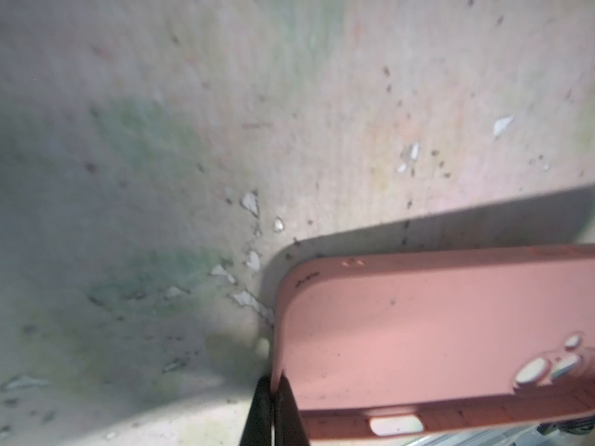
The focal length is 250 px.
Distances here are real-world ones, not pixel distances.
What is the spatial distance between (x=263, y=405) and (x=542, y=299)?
0.385ft

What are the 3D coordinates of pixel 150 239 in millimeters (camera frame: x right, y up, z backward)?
(-36, -4, -56)

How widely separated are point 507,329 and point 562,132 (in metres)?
0.073

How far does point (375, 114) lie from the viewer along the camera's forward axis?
0.066 m

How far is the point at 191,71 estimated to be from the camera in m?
0.049

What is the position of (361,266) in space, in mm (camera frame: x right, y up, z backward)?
(18, -12, -76)

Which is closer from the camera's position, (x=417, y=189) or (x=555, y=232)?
(x=417, y=189)

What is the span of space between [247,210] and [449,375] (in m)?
0.124

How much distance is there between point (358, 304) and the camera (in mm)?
86

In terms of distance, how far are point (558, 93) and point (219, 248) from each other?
10.7 cm

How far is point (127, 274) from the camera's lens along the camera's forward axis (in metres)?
0.057

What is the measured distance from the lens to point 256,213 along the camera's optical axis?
6.4 centimetres

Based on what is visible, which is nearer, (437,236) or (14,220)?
(14,220)

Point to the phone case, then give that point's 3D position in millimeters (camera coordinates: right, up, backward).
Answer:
[445,329], at (59, -40, -104)

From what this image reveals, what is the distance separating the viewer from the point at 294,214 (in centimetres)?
6.8

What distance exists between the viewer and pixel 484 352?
0.389 feet

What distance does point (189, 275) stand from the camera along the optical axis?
63 millimetres

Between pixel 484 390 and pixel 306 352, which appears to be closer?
pixel 306 352
